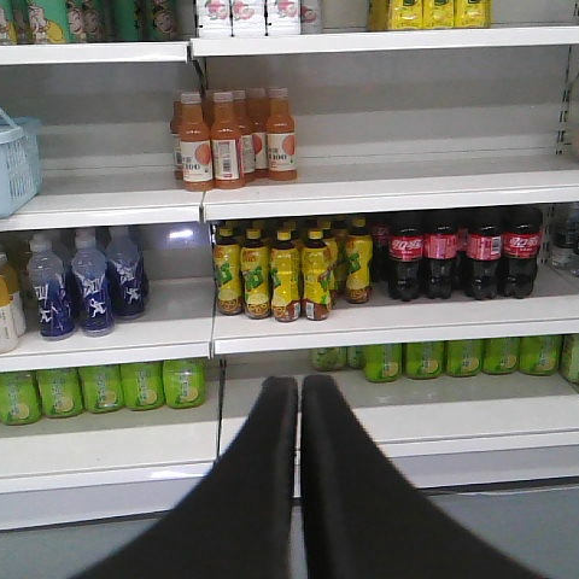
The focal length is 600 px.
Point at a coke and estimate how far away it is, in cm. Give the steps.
Location: (521, 238)
Edge pixels: (503, 249), (537, 253)
Apparent span = sqrt((537 - 503)**2 + (253 - 249)**2) = 34 px
Physical span ~ 7.7 cm
Depth = focal length * physical span / apparent span = 600 * 7.7 / 34 = 135.9 cm
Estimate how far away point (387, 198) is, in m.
1.18
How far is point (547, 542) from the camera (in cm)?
125.6
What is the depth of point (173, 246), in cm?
154.4
